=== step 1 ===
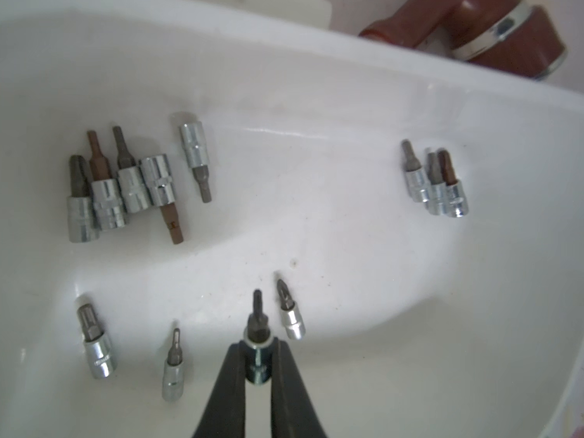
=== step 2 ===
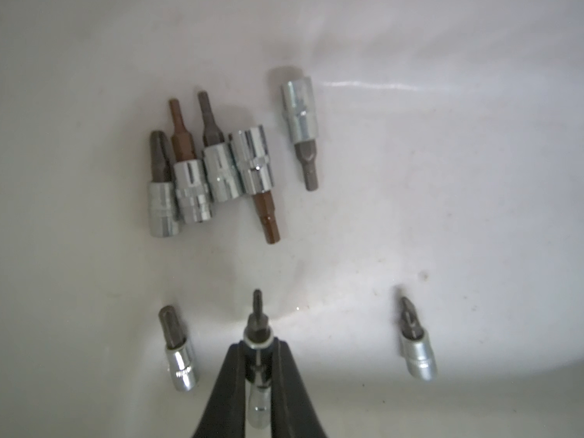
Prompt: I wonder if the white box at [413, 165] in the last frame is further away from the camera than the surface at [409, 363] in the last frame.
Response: No.

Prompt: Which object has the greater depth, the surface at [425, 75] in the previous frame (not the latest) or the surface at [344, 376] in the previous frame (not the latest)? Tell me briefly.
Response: the surface at [344, 376] in the previous frame (not the latest)

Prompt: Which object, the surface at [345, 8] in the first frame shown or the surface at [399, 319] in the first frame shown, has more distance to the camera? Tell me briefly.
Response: The surface at [399, 319] in the first frame shown sits farther back.

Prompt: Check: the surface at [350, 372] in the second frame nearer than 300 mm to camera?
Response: Yes.

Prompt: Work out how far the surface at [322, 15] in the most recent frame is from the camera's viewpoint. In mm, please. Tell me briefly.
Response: Roughly 80 mm from the viewpoint.

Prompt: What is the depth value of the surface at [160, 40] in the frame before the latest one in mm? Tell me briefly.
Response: The depth is 56 mm.

